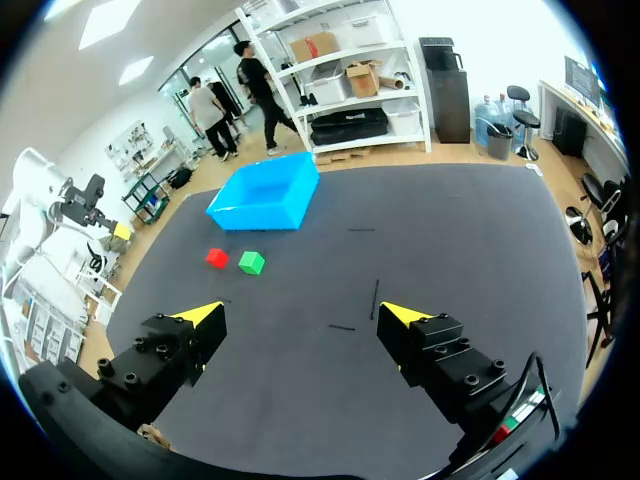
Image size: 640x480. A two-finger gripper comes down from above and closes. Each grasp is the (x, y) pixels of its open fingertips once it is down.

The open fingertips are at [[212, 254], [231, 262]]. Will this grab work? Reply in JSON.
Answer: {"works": true}

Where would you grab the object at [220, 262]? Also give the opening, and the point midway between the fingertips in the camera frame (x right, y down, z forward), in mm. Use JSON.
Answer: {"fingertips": [[212, 273], [225, 249]], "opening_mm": 63, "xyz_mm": [-192, 60, 422]}

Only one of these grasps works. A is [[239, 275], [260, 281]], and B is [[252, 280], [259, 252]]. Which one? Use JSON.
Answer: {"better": "B", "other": "slips"}

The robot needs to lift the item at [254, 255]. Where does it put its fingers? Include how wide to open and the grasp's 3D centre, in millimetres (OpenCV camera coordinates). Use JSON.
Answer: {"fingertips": [[243, 275], [265, 255]], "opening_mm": 55, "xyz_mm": [-98, 59, 374]}

